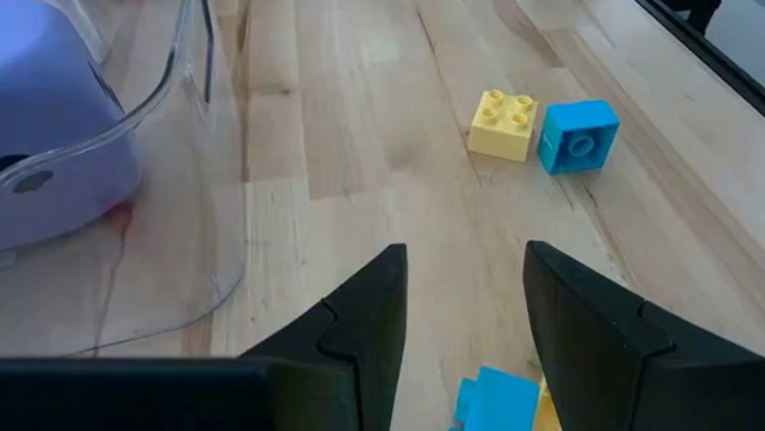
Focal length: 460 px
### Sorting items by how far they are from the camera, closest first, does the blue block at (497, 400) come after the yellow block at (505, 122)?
no

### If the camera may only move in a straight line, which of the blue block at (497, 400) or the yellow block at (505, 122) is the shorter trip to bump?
the blue block

